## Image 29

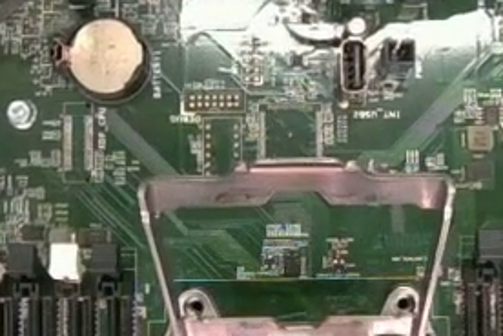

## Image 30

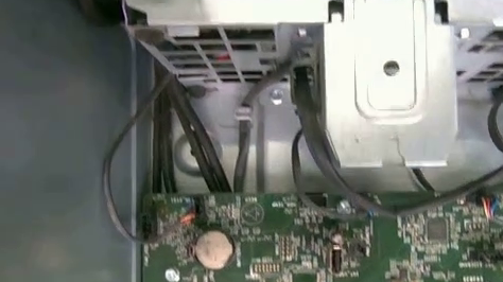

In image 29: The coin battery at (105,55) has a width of 2.3 cm.
